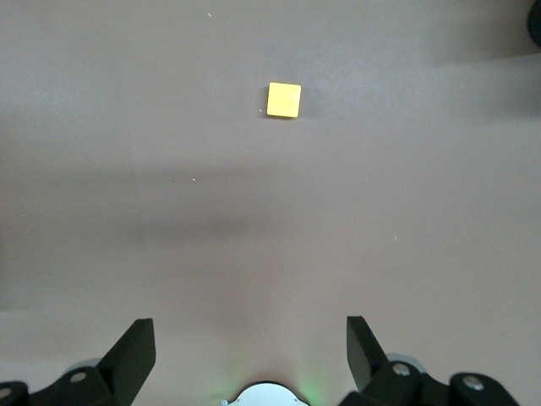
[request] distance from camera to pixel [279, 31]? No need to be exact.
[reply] around 0.53 m
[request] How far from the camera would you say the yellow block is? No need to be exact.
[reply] around 0.51 m
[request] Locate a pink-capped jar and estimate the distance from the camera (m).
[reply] No pink-capped jar in view, so I can't say.
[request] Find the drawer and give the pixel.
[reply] I can't tell, because I don't see any drawer.
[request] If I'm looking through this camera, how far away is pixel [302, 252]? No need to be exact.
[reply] around 0.63 m
